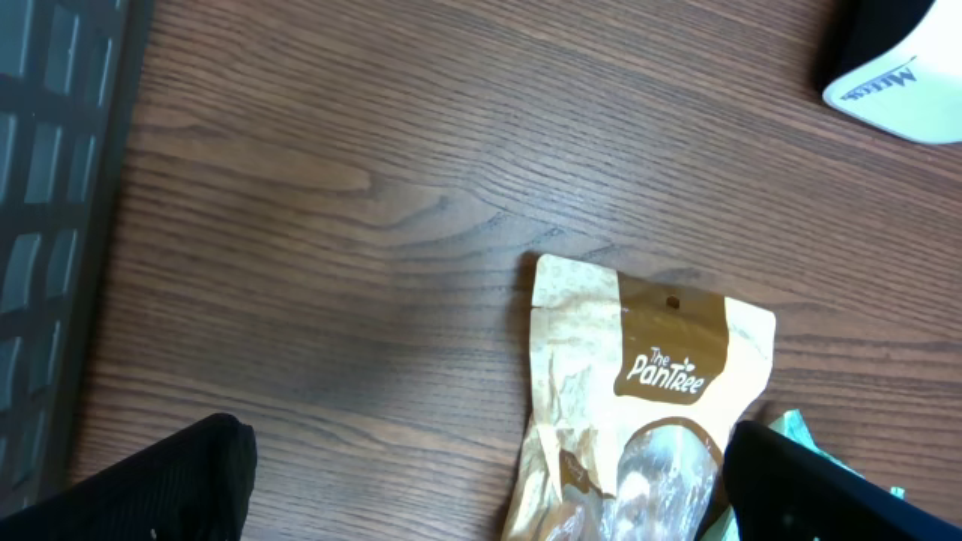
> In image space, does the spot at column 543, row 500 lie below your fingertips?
Yes
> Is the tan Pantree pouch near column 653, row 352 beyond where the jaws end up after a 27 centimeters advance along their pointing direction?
No
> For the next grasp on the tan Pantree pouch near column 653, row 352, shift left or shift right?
Right
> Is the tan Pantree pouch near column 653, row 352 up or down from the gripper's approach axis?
Down
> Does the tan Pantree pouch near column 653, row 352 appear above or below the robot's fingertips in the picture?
Above
